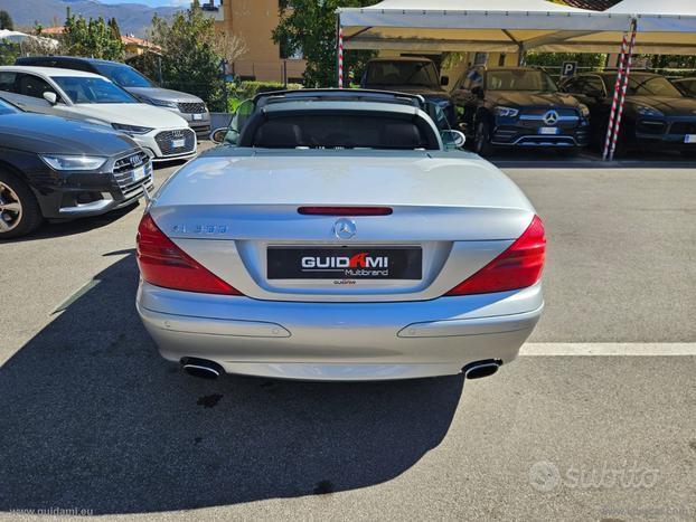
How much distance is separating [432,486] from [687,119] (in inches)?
425

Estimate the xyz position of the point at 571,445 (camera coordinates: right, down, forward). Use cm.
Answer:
(106, 88, 247)

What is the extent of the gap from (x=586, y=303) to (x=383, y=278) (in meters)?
2.61

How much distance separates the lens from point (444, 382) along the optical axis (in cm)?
298

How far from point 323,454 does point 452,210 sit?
1248 mm

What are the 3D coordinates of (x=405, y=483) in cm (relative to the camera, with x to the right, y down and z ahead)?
(25, 96, 223)

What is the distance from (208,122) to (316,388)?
11.2 metres

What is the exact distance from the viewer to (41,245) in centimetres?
512

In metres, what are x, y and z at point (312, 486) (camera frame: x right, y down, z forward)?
(-0.15, 0.96, 2.21)

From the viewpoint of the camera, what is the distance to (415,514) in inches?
81.7

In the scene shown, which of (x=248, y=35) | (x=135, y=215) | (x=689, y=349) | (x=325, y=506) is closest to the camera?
(x=325, y=506)

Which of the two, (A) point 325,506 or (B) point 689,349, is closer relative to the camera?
(A) point 325,506

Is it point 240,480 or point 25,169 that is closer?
point 240,480

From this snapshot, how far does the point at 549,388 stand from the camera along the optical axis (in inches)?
115

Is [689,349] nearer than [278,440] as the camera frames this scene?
No

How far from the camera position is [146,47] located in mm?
19172

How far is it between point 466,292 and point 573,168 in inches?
357

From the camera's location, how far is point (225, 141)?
169 inches

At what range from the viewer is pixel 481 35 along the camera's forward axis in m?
16.1

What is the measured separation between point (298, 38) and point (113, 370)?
15186mm

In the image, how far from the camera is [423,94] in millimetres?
10984

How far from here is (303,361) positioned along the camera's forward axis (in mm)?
2223

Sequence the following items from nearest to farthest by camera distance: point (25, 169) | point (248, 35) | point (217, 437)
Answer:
point (217, 437), point (25, 169), point (248, 35)
